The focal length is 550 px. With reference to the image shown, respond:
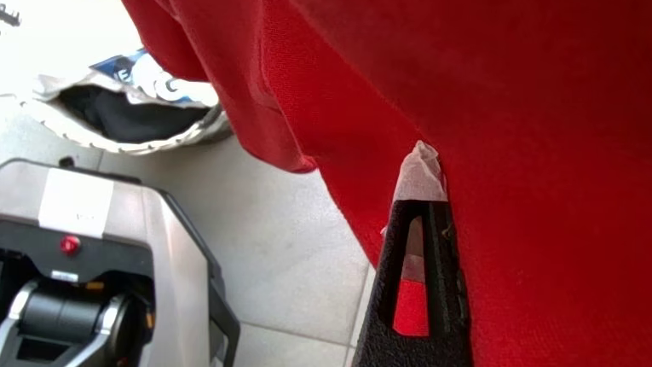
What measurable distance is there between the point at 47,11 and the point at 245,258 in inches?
21.89

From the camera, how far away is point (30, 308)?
3.188 ft

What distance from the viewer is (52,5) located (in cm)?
87.8

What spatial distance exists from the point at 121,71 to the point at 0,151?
0.48 m

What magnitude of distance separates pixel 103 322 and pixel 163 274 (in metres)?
0.14

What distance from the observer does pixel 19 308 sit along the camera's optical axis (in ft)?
3.20

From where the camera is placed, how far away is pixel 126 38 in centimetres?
85.0

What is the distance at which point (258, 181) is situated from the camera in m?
1.16

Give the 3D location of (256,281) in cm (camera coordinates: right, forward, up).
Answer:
(-13.8, 115.8, -20.1)

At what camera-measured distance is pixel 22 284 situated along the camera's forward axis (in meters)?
0.99

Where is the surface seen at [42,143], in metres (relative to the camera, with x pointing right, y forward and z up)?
(-0.556, 1.171, 0.078)

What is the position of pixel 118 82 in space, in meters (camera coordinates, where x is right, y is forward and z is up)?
(-0.302, 0.858, 0.149)

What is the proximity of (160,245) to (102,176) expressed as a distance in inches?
5.85

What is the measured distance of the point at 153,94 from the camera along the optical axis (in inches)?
33.32

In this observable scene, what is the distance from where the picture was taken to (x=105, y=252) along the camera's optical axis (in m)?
0.95

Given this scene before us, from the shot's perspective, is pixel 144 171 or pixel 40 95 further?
pixel 144 171

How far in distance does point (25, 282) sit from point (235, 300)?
36.7cm

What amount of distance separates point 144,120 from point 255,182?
32.7 centimetres

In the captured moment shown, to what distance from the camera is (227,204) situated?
116.4 centimetres
